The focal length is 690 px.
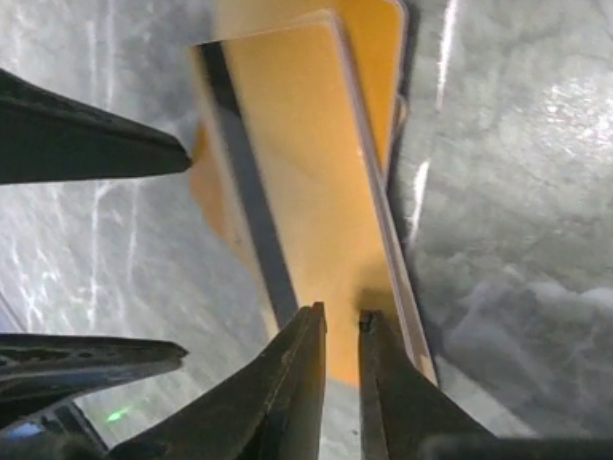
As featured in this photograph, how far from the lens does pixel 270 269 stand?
17.7 centimetres

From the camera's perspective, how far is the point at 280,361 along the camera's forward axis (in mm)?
107

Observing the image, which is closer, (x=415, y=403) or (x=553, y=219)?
(x=415, y=403)

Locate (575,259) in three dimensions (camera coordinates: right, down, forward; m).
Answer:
(0.044, 0.005, 0.110)

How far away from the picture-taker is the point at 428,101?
0.124 metres

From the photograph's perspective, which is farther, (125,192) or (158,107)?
(125,192)

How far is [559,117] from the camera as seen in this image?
0.103m

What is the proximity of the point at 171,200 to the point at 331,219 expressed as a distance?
0.308ft

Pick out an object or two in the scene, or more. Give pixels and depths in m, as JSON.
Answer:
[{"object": "orange card", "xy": [315, 160], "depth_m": 0.148}]

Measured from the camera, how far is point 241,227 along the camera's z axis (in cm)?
18.1

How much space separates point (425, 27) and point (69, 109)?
100mm

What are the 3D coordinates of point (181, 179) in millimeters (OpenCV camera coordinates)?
(-38, -16, 219)

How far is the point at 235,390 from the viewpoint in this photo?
0.318ft

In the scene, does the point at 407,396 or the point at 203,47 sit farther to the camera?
the point at 203,47

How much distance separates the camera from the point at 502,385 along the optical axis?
0.440 feet

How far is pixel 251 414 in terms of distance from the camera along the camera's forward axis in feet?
0.285

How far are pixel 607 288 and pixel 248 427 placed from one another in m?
0.062

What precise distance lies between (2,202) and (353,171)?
349 millimetres
